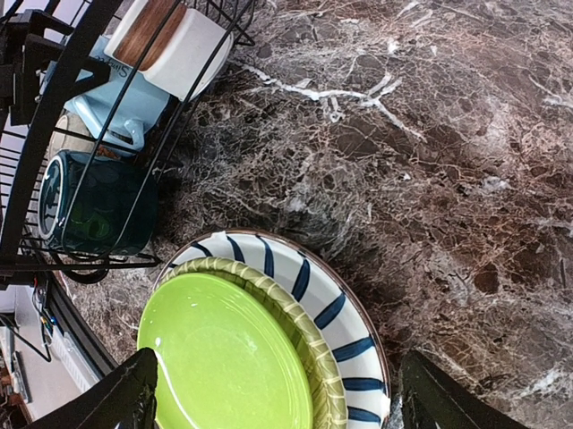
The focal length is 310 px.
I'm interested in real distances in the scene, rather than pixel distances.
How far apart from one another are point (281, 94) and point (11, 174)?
69.8 centimetres

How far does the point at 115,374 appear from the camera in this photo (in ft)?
0.23

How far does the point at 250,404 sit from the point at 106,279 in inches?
9.98

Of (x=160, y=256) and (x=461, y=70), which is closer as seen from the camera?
(x=461, y=70)

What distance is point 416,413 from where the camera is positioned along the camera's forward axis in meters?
0.08

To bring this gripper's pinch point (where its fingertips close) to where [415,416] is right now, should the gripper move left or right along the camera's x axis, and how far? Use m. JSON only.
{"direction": "right", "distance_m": 0.044}

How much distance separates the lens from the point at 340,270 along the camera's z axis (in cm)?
19.0

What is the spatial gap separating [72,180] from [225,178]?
0.403 feet

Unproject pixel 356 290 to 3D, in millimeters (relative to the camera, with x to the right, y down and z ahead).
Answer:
(49, 47, 183)

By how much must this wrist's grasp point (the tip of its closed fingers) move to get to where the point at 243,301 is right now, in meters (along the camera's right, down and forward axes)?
(-0.019, -0.005, 0.067)

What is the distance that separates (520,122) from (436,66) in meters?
0.07

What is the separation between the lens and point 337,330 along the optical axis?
0.527 feet

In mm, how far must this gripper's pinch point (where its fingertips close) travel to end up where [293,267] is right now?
89

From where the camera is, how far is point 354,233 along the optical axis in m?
0.19

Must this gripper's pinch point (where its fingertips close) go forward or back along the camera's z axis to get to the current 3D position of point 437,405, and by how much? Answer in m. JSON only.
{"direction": "back", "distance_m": 0.028}

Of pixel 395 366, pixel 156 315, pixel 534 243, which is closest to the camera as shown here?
pixel 534 243

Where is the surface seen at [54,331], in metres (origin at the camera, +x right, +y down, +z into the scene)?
(-0.393, 0.203, 0.412)

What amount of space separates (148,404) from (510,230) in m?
0.19

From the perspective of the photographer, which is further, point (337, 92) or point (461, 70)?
point (337, 92)

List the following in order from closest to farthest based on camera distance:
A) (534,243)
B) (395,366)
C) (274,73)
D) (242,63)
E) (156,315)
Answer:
(534,243) < (395,366) < (156,315) < (274,73) < (242,63)

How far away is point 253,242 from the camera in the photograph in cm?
19.1

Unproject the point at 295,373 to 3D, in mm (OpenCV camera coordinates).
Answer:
(9, 79, 140)

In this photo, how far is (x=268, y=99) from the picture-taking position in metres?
0.24

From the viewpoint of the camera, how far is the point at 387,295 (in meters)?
0.17

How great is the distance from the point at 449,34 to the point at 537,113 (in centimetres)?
8.3

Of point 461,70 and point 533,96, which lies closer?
point 533,96

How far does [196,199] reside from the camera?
26.4 centimetres
